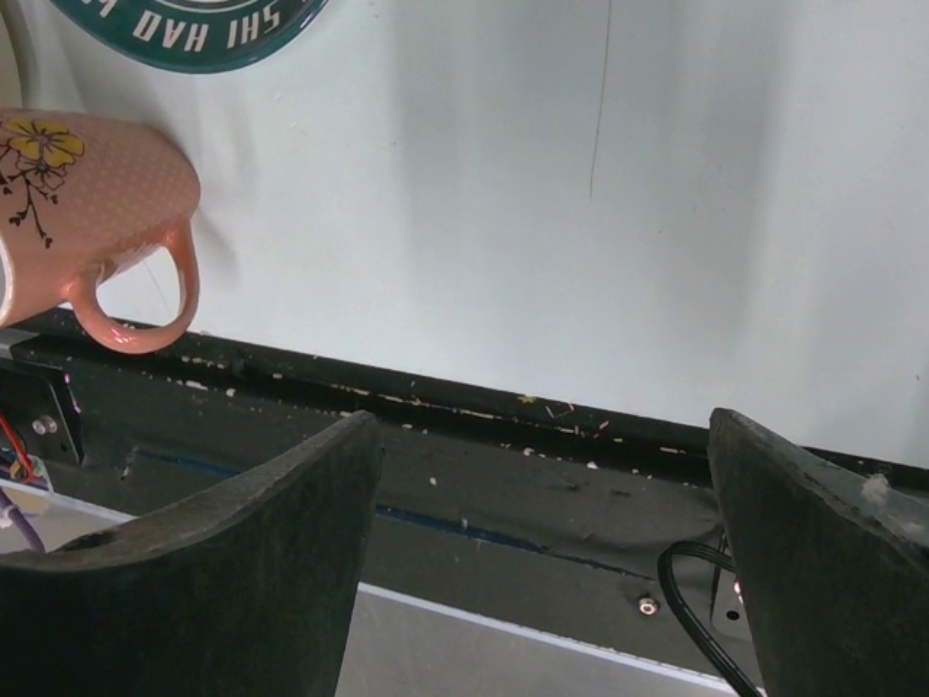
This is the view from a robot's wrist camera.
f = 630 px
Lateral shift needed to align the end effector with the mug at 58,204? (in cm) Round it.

left: 18

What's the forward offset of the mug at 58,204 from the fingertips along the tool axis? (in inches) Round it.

4

